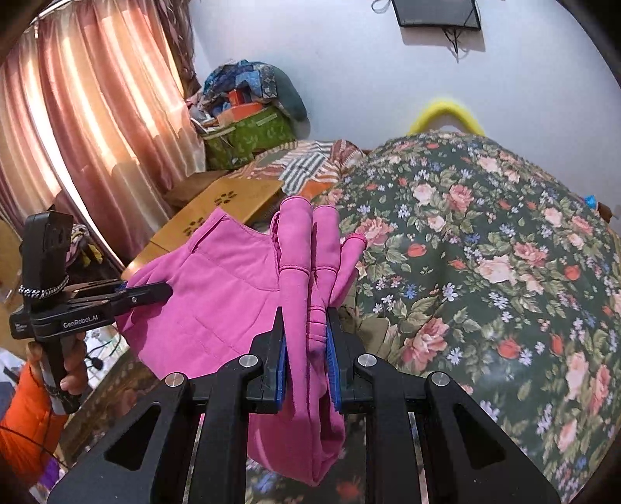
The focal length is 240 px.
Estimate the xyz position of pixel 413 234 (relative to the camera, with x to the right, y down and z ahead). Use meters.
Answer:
(0.166, -0.035, 0.338)

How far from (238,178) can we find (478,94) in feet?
3.861

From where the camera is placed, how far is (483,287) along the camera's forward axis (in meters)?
0.206

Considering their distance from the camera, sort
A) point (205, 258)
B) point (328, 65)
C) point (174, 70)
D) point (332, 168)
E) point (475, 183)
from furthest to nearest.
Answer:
point (174, 70)
point (328, 65)
point (332, 168)
point (475, 183)
point (205, 258)

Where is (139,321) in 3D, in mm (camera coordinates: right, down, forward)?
(-162, 63, 189)

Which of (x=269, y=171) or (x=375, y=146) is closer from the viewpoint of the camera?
(x=269, y=171)

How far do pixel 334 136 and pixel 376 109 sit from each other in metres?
0.352

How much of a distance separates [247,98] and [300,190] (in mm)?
943

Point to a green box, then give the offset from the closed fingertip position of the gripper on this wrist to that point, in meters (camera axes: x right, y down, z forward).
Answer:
(252,135), offset (-0.303, -0.743, 1.114)

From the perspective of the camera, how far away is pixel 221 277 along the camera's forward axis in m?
0.192

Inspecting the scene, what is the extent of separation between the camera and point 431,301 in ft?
0.786

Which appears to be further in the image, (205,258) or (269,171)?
(269,171)

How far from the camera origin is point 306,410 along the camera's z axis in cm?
8.3

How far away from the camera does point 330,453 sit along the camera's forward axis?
8.5cm

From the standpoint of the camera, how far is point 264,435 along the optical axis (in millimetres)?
82

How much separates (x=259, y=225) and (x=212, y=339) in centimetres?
50.2

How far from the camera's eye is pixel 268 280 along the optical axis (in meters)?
0.183

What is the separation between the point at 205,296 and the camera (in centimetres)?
18.2

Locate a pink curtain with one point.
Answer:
(77, 116)

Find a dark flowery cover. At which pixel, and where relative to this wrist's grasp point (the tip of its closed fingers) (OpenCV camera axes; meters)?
(485,248), offset (0.244, -0.048, 0.127)
